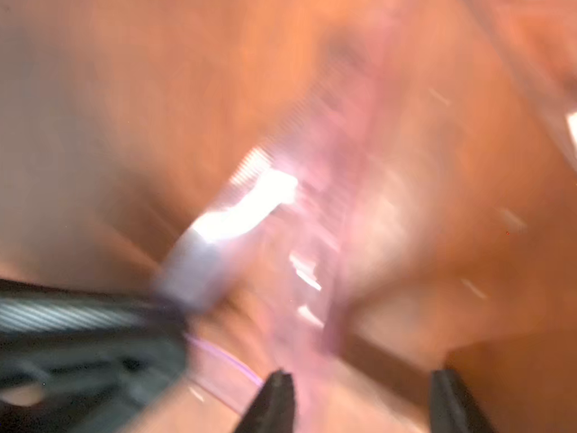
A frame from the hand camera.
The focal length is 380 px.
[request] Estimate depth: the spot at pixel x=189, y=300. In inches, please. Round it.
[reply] 5 inches
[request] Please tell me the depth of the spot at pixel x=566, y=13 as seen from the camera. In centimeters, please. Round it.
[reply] 6 centimeters
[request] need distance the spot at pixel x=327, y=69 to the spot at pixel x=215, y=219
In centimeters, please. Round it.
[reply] 6 centimeters
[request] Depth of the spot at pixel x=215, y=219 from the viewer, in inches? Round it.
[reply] 5 inches
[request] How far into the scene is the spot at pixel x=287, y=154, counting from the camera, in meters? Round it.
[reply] 0.10 meters
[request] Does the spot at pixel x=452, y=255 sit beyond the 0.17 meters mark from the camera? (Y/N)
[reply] N
